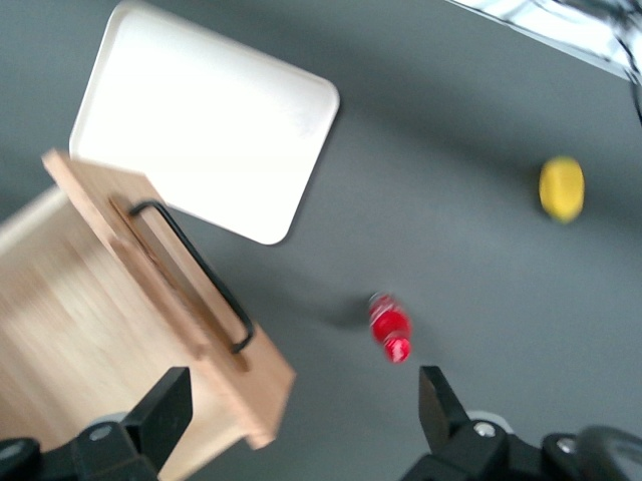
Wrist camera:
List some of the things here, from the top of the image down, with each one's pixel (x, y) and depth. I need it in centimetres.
white tray: [231, 134], 61.1 cm
yellow object: [562, 182], 54.7 cm
wooden drawer: [97, 301], 38.1 cm
red bottle: [390, 326], 48.1 cm

